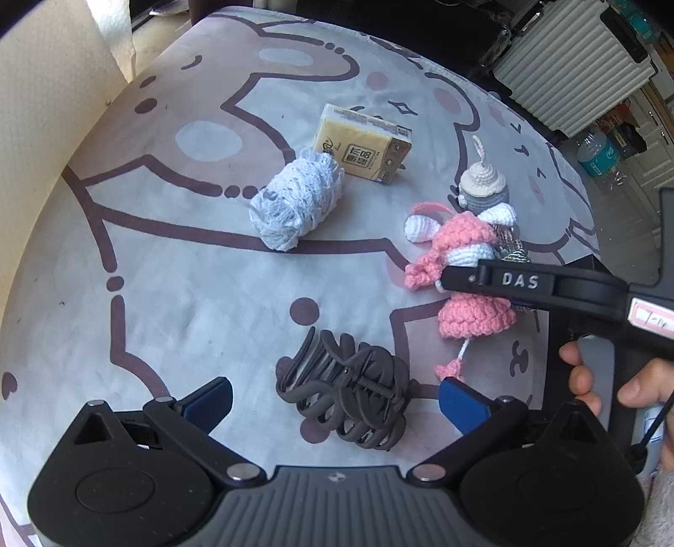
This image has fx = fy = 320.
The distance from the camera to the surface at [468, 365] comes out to 251 millimeters.
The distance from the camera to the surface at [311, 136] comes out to 256 millimeters.
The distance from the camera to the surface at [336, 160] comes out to 240 millimeters.
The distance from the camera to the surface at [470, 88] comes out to 356 millimeters.
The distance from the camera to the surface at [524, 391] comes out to 267 millimeters.
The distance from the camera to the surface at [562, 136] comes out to 687 millimeters.
